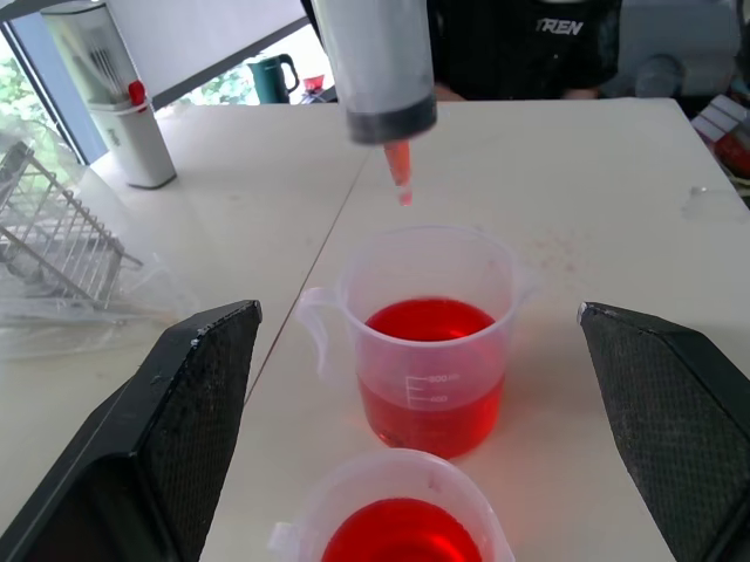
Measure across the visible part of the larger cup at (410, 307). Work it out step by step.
Real size ~ 12.5 cm
Opposite edges: (377, 435), (432, 226)
Apparent size = sqrt((432 - 377)**2 + (435 - 226)**2) = 216 px
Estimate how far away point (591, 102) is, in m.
0.630
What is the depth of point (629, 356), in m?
0.080
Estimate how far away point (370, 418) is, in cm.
27.1
